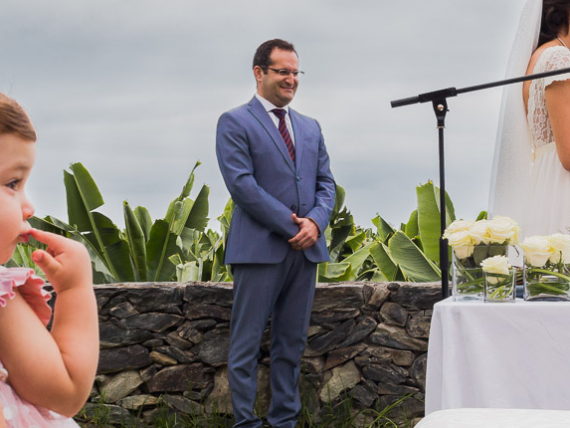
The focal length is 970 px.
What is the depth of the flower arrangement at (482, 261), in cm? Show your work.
Opposite edges: (496, 215), (496, 301)
Actual size: about 28.1 cm
Apparent size = 301 - 215 = 86 px
Depth = focal length * actual size / apparent size = 970 * 28.1 / 86 = 316.9 cm
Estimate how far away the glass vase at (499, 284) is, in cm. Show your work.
Opposite edges: (510, 266), (510, 301)
Actual size: about 11.3 cm
Apparent size = 301 - 266 = 35 px
Depth = focal length * actual size / apparent size = 970 * 11.3 / 35 = 313.2 cm
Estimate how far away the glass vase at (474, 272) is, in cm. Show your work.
Opposite edges: (451, 272), (513, 272)
Actual size: about 20.6 cm
Apparent size = 513 - 451 = 62 px
Depth = focal length * actual size / apparent size = 970 * 20.6 / 62 = 322.3 cm
